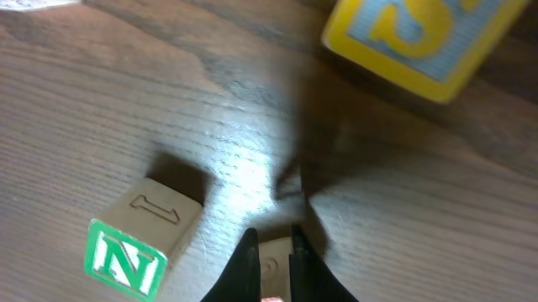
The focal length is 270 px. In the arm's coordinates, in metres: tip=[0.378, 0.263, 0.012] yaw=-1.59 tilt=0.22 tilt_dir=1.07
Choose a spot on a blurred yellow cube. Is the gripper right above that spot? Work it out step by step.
Blurred yellow cube: pixel (420, 38)
Where the gripper would land: (275, 218)
Offset right in the picture ~ 0.035 m
Offset up in the picture ~ 0.068 m
Picture right, in the arm's axes = (cos(yaw), sin(yaw)) = (cos(-1.59), sin(-1.59)) = (-0.019, -1.000)
Picture up, in the arm's axes = (-sin(yaw), cos(yaw)) = (1.000, -0.019)
Move = offset right * picture right + offset up * picture up = 0.035 * (-0.019, -1.000) + 0.068 * (1.000, -0.019) = (0.067, -0.036) m
New position = tip + move = (0.378, 0.263) + (0.067, -0.036) = (0.445, 0.227) m
Distance to move = sqrt(0.067**2 + (-0.036)**2) = 0.076 m
Lined up (within 0.02 m)? 0.076 >= 0.02, so no
